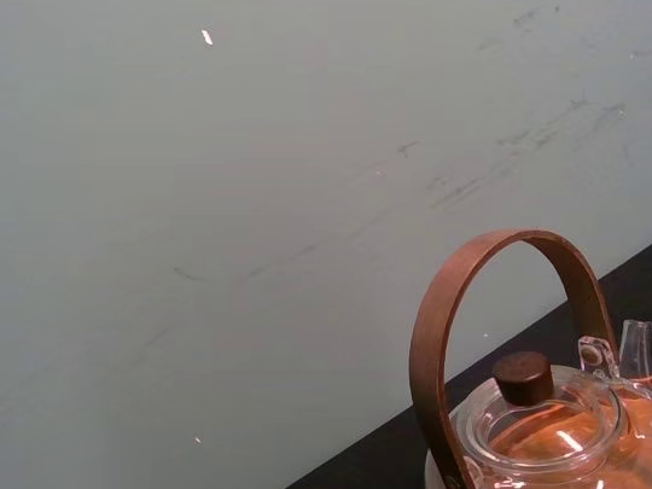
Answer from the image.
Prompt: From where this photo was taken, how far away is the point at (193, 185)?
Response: 37.5 cm

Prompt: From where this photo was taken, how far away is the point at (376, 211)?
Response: 41.5 cm

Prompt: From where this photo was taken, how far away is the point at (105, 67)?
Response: 34.8 cm

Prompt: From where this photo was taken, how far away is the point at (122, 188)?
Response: 36.3 cm

